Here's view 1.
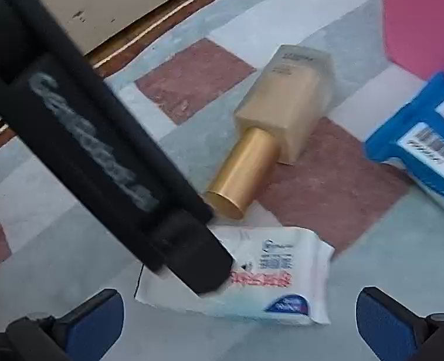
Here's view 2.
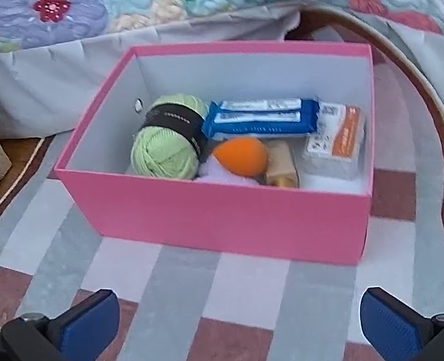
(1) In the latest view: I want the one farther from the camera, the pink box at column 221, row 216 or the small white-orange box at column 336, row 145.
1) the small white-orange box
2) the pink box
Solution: 1
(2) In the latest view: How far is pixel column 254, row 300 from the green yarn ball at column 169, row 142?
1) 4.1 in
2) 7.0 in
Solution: 2
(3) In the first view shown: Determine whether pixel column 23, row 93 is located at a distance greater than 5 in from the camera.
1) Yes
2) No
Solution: 2
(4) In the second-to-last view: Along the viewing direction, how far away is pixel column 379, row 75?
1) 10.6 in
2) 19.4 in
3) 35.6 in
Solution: 1
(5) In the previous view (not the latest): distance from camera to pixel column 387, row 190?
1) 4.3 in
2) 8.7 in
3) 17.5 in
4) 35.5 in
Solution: 2
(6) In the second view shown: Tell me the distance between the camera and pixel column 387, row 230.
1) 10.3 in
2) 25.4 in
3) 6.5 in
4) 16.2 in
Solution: 4
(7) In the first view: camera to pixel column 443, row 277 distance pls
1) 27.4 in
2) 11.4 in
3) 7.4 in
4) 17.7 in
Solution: 3
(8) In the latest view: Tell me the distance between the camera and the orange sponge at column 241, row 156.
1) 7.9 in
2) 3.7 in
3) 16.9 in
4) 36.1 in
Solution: 3
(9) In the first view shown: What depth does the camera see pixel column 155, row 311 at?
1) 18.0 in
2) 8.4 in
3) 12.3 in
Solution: 2
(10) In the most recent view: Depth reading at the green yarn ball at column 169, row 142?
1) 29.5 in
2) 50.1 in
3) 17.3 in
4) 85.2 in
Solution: 3
